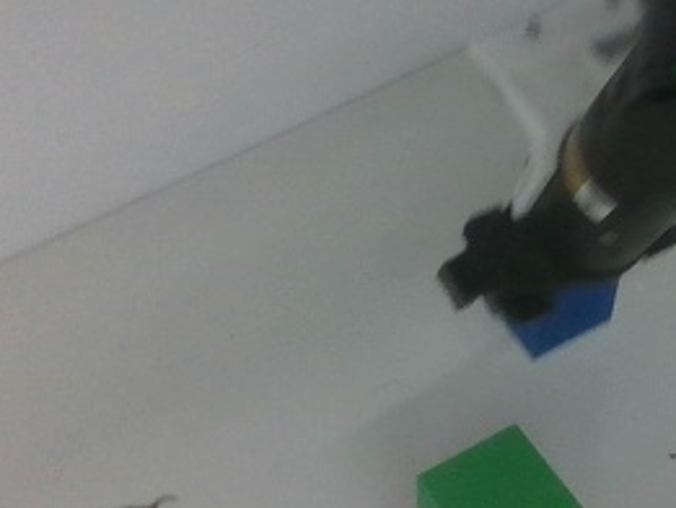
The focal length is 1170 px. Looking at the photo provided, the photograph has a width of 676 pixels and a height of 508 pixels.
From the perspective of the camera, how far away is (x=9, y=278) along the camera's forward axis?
730 mm

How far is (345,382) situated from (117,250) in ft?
0.582

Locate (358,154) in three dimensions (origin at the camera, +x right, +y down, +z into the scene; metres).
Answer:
(0.014, -0.064, 0.763)

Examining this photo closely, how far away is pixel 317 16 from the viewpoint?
750 mm

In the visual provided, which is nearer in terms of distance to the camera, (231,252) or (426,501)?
(426,501)

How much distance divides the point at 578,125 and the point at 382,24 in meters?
0.366

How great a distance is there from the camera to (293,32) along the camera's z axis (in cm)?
74.9

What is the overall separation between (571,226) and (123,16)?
0.321 meters

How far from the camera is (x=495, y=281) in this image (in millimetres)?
495

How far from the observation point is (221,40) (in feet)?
2.370

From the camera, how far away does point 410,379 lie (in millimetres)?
638

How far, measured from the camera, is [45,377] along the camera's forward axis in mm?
675

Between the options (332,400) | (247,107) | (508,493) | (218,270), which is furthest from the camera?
(247,107)

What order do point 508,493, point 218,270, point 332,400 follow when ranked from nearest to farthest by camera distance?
point 508,493, point 332,400, point 218,270

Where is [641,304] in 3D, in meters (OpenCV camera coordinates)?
(0.171, 0.029, 0.650)

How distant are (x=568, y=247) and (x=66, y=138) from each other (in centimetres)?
34.5

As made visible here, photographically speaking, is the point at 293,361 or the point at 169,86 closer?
the point at 293,361

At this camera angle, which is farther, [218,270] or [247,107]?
[247,107]

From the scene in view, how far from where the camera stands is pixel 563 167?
0.455m

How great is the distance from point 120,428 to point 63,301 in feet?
0.337

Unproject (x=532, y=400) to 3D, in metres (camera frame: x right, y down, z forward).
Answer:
(0.103, 0.078, 0.617)

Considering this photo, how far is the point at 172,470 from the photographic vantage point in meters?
0.622

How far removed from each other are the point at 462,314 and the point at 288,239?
0.123 meters
